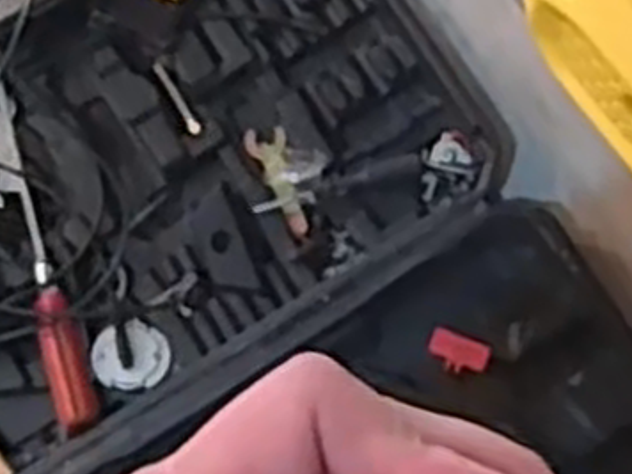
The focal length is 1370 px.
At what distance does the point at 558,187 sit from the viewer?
0.90 metres

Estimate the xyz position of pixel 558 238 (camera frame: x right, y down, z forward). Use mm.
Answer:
(154, 1, 867)

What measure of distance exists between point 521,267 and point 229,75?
232mm

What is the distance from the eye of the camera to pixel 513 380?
2.841 ft

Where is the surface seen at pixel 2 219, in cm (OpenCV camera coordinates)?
(-20.3, -1.2, 90.0)

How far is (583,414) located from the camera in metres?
0.86

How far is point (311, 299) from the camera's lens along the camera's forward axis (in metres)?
0.86

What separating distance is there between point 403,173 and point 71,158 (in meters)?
0.22

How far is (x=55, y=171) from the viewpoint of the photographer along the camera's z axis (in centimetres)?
90.7

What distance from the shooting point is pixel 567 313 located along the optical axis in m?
0.86

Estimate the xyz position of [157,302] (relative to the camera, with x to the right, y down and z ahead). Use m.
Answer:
(-0.100, 0.042, 0.877)

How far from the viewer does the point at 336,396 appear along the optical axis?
0.26 m

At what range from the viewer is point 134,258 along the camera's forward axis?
2.898 feet

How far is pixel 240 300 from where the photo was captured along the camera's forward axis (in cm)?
87.7
